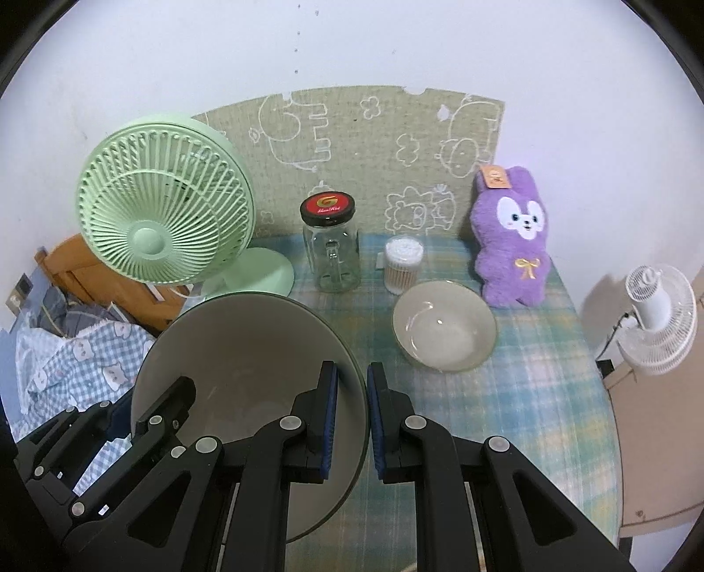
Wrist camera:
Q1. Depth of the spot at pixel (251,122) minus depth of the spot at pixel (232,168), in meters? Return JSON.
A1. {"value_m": 0.126}

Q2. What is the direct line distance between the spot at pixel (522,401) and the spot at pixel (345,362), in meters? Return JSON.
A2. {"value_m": 0.300}

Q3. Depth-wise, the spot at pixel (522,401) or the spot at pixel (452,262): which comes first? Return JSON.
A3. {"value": "spot at pixel (522,401)"}

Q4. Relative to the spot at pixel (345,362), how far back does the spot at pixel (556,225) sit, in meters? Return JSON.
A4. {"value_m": 0.299}

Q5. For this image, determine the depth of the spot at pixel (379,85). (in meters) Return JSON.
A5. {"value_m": 0.284}

